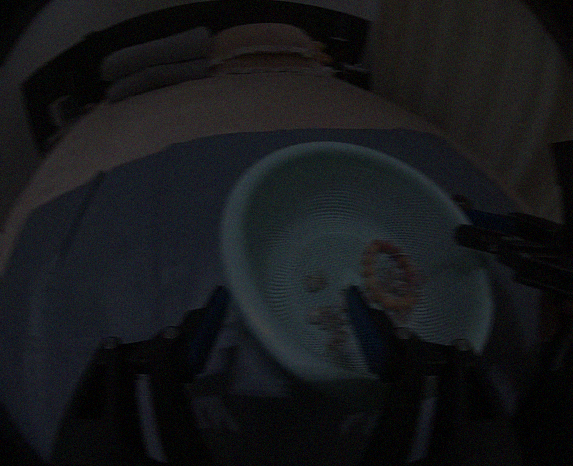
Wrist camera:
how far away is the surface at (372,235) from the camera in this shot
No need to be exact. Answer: 22 centimeters.
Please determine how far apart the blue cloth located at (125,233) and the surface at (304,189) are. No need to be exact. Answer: 21 centimeters.
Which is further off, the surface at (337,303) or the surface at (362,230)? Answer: The surface at (362,230).
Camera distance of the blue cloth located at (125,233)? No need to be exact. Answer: 21 centimeters.
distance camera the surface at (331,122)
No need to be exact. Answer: 45 centimeters.
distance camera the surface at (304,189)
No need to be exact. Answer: 20 centimeters.
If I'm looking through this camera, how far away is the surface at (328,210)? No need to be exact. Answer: 22 centimeters.
